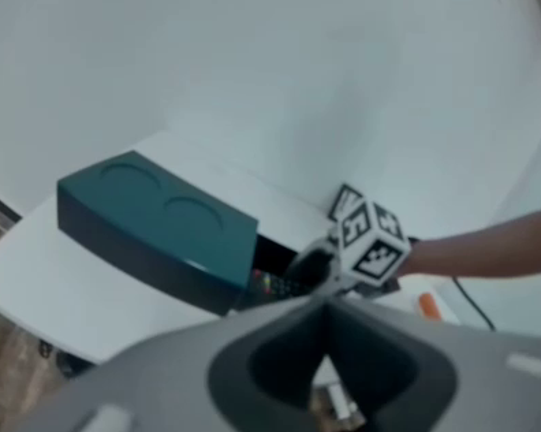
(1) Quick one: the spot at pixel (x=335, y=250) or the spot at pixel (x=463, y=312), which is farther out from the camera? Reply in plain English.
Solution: The spot at pixel (x=463, y=312) is deeper.
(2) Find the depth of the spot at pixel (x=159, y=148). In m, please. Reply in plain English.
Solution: I'd say 0.518 m.
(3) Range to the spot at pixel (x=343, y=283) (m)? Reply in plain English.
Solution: Roughly 0.257 m from the viewpoint.
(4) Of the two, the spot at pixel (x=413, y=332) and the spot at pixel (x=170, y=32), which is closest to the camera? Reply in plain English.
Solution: The spot at pixel (x=413, y=332).
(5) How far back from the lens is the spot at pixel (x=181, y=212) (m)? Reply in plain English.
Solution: Depth: 0.273 m.
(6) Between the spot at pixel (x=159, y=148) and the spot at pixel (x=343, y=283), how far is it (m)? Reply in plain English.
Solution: roughly 0.539 m
